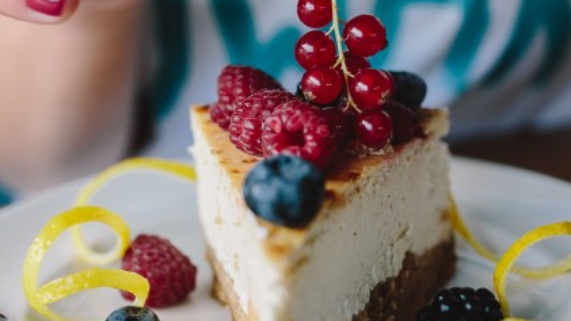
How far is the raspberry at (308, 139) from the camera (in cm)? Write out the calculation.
Endpoints: (263, 123), (342, 142)
Actual size ≈ 1.9 cm
Size in the image = √((342 - 263)² + (142 - 123)²) = 81 px
Focal length ≈ 1100 px
Depth = focal length × actual size / size in the image = 1100 × 1.9 / 81 = 25.8 cm
